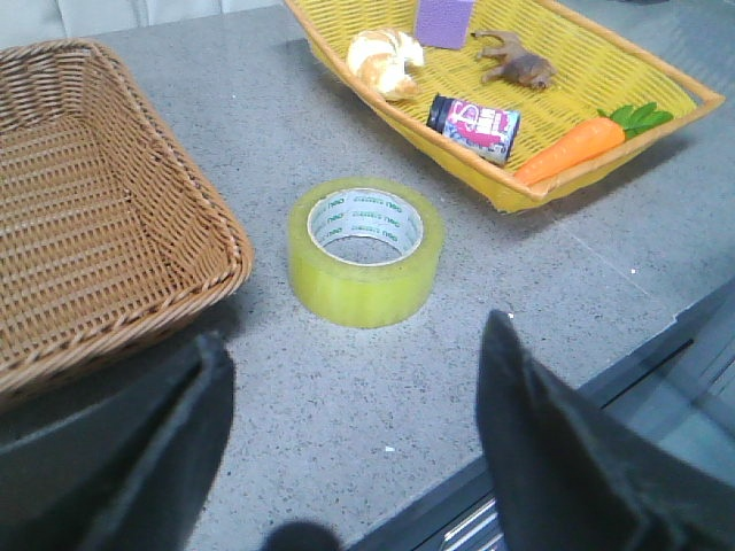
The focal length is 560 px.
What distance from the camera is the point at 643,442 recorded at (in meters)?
0.079

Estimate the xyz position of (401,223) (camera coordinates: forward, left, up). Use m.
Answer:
(0.427, -0.025, 0.020)

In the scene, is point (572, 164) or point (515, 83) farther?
point (515, 83)

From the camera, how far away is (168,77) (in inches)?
24.03

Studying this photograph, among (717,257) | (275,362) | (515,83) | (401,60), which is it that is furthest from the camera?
(515,83)

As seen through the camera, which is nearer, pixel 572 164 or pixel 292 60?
pixel 572 164

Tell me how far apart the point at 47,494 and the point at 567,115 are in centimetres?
61.4

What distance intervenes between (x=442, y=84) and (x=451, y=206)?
199 millimetres

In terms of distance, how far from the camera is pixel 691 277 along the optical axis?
1.474 feet

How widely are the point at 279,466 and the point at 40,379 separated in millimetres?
132

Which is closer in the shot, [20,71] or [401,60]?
[20,71]

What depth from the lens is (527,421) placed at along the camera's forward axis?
0.318 feet

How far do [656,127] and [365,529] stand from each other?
40.0cm

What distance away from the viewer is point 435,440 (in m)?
0.336

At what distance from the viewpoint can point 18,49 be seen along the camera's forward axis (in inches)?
19.01

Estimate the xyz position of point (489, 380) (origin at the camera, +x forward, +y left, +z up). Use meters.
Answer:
(0.113, -0.024, -0.026)

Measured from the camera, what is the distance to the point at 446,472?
0.323 metres

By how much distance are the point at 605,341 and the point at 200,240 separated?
0.289 m

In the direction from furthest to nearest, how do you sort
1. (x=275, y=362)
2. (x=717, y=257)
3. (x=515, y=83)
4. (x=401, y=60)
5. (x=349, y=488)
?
(x=515, y=83), (x=401, y=60), (x=717, y=257), (x=275, y=362), (x=349, y=488)

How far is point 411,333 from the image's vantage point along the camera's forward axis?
0.391 meters

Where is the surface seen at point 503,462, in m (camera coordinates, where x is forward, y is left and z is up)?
(0.104, -0.025, -0.039)

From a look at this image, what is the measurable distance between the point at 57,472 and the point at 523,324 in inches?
14.55

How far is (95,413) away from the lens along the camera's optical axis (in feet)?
0.257
